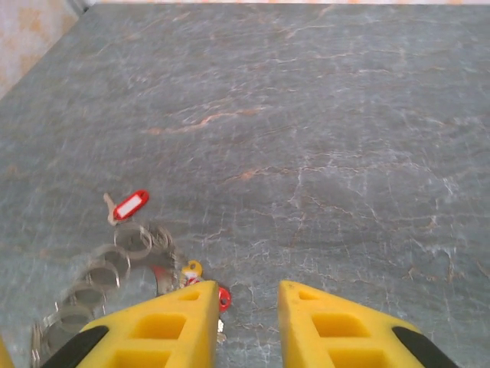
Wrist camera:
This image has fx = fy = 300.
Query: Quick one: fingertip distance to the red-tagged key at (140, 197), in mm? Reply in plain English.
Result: Straight-line range from the fingertips to the red-tagged key at (140, 197): 309 millimetres.
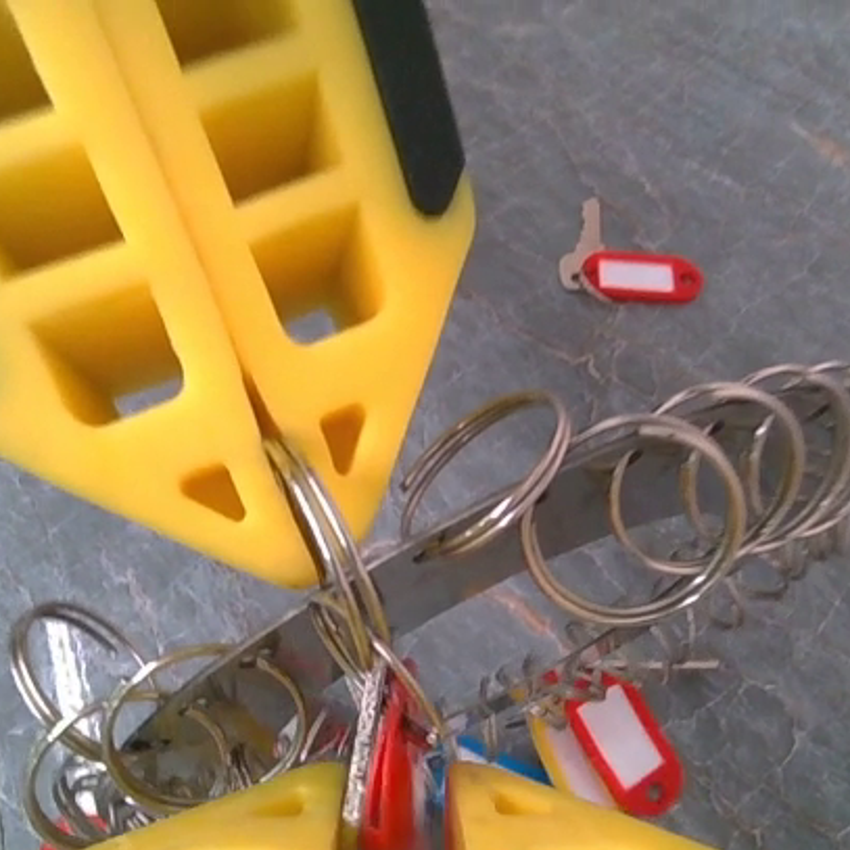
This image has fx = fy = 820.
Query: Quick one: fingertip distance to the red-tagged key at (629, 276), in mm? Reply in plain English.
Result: Straight-line range from the fingertips to the red-tagged key at (629, 276): 281 millimetres.
